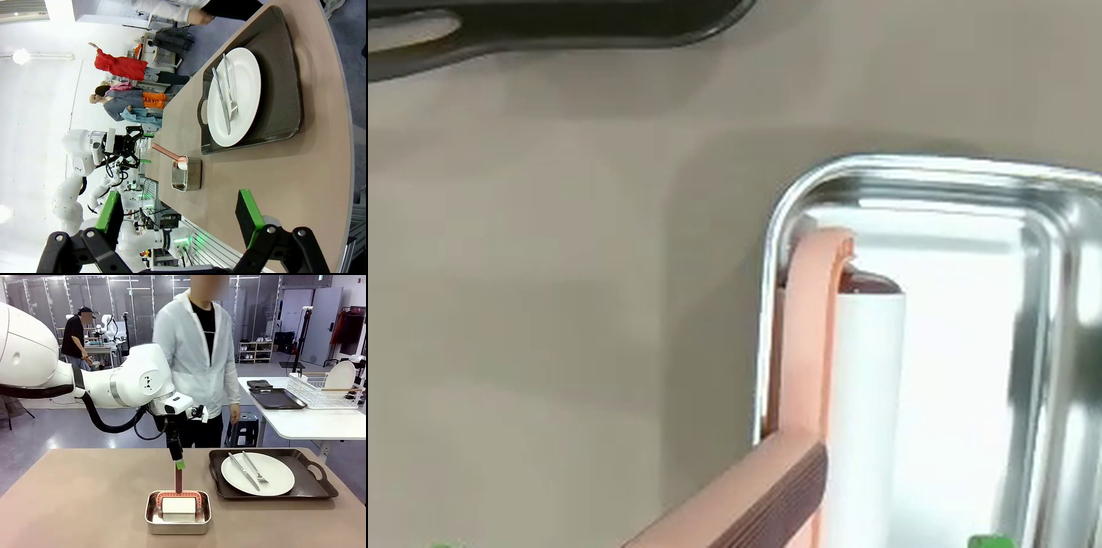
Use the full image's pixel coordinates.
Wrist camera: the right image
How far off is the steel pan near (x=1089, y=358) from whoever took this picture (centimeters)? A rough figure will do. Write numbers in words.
Twenty-nine centimetres
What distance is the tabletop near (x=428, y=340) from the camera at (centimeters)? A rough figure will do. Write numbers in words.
Twenty-nine centimetres
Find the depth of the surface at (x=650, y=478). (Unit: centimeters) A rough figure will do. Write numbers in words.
Thirty centimetres
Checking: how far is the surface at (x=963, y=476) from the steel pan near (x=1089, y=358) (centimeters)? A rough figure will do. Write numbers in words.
Six centimetres
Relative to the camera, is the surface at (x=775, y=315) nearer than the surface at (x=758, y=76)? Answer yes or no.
Yes
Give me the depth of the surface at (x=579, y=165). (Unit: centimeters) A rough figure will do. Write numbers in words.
Twenty-nine centimetres
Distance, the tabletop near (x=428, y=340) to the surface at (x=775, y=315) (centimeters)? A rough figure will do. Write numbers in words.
Thirteen centimetres
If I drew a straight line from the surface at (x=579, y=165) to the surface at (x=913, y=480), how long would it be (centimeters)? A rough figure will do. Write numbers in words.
Seventeen centimetres
